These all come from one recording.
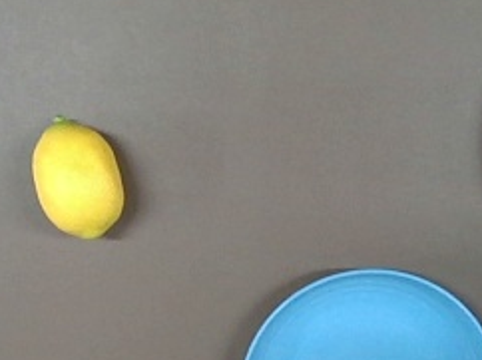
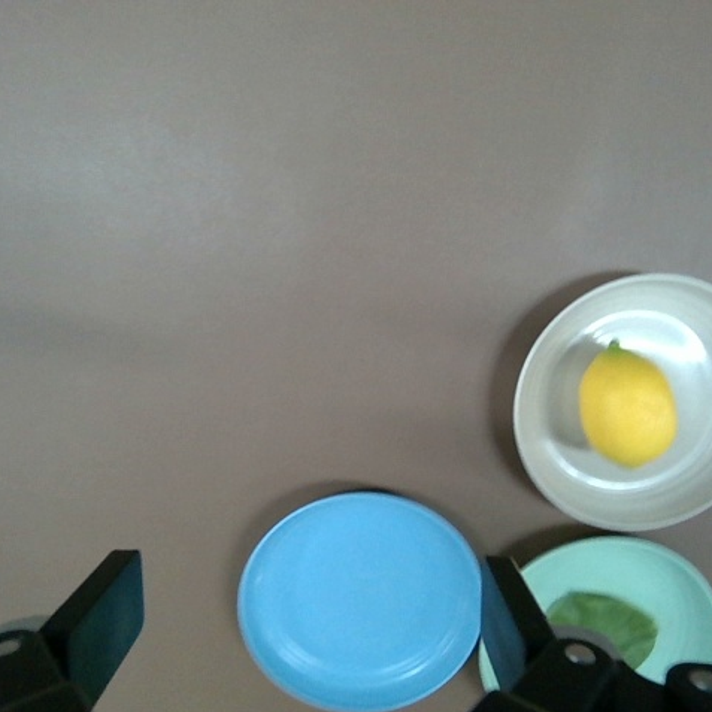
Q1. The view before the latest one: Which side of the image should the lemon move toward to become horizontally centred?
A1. right

